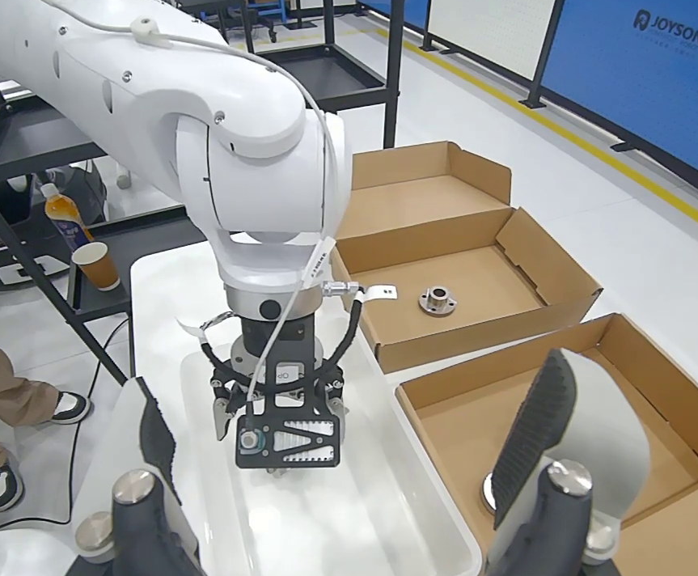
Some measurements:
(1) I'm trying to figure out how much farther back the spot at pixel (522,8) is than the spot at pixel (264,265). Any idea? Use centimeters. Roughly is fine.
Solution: 220
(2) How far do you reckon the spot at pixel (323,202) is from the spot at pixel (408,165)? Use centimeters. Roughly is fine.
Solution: 59
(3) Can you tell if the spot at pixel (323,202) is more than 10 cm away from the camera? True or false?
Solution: True
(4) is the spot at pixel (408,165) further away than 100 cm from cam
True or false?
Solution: False
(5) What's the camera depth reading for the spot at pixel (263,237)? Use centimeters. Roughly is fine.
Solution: 27
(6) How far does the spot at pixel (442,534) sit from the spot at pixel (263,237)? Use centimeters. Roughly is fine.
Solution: 30
